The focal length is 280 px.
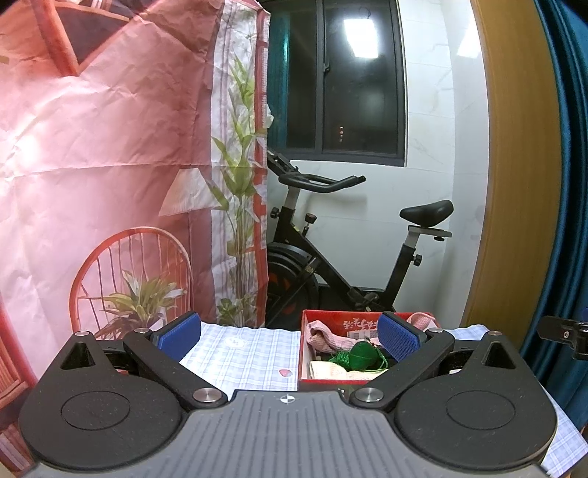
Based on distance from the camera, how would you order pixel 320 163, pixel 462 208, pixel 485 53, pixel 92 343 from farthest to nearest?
pixel 320 163 > pixel 462 208 > pixel 485 53 > pixel 92 343

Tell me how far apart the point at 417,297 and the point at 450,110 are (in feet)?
3.493

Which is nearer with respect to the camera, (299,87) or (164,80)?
(164,80)

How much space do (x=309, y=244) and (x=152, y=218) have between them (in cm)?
80.6

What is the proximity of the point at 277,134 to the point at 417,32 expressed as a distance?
43.75 inches

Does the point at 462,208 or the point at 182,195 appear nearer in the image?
the point at 182,195

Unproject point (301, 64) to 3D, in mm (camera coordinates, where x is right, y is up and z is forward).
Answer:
(82, 1200, 1495)

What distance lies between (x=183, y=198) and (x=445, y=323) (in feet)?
4.107

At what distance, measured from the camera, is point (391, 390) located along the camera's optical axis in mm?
61

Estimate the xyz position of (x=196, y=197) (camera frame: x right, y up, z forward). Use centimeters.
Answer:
(-26.5, 14.8, 74.7)

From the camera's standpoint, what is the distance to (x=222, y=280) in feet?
3.110

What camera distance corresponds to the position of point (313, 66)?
145.9 centimetres

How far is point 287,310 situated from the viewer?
1.398m

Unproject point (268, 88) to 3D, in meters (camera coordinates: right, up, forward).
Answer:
(-0.138, 1.078, 1.617)

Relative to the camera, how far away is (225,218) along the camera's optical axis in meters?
0.910

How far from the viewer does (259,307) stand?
123.1 cm

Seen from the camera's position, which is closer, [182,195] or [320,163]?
[182,195]

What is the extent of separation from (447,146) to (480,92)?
0.455 m

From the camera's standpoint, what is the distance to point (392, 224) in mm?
1401

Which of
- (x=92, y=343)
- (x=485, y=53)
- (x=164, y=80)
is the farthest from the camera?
(x=485, y=53)

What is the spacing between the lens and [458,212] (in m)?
1.155

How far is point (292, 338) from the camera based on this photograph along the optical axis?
70.5 cm

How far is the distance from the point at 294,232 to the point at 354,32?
1344mm
